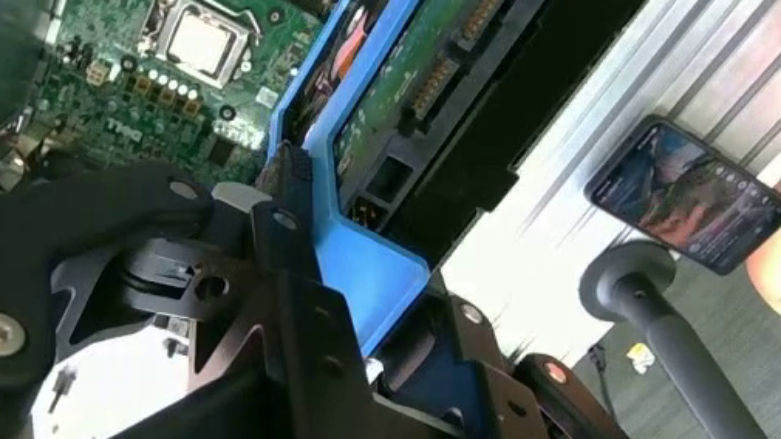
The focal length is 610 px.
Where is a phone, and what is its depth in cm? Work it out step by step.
Pixel: (668, 186)
Edge pixels: (663, 241), (719, 154)
Span in the image = √((719 - 663)² + (241 - 154)²) = 103 px
True span ≈ 7.8 cm
Distance from the camera = focal length × true span / span in the image = 610 × 7.8 / 103 = 46.2 cm
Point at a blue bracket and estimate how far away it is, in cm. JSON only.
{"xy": [381, 279], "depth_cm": 12.7}
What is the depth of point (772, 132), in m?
0.46
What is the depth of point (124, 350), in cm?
57.2
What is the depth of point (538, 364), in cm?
11.6
